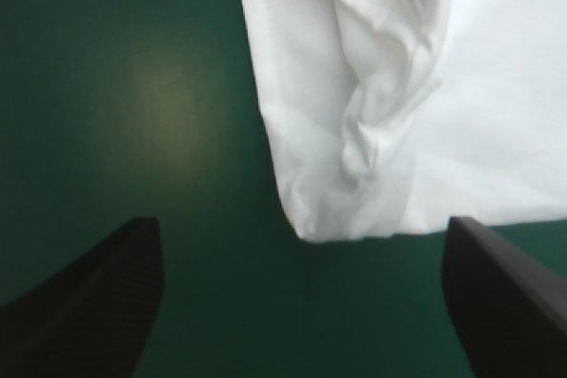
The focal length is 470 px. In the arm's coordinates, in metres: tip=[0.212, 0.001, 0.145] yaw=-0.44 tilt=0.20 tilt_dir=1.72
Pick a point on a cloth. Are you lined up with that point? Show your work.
Cloth: pixel (384, 151)
Spot straight below the gripper: (321, 179)
Gap right in the picture ≈ 0.021 m
Gap up in the picture ≈ 0.017 m
Picture right, in the arm's axes = (cos(yaw), sin(yaw)) = (cos(-0.44), sin(-0.44)) = (0.905, -0.426)
Picture up, in the arm's axes = (-sin(yaw), cos(yaw)) = (0.426, 0.905)
Move = gap right * picture right + gap up * picture up = 0.021 * (0.905, -0.426) + 0.017 * (0.426, 0.905) = (0.026, 0.006) m
Target = tip + move = (0.212, 0.001) + (0.026, 0.006) = (0.238, 0.007) m
Distance to move = sqrt(0.026^2 + 0.006^2) = 0.027 m
Lined up (within 0.02 m)? 0.027 >= 0.02, so no
